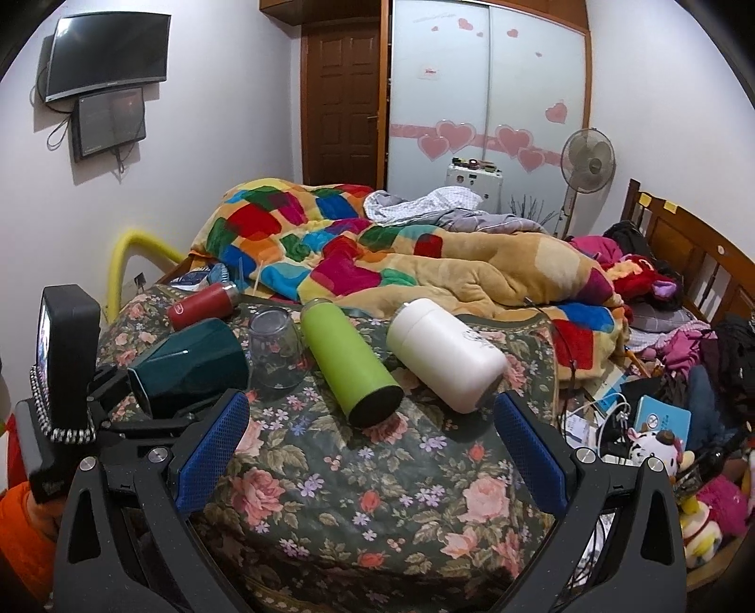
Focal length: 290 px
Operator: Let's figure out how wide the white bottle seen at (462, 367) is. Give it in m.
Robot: 0.078 m
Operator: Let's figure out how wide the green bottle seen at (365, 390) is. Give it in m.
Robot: 0.061 m
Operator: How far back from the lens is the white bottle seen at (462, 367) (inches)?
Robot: 10.9 in
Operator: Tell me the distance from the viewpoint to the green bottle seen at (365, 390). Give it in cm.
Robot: 27.0 cm
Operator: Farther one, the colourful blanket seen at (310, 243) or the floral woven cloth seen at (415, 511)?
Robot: The colourful blanket
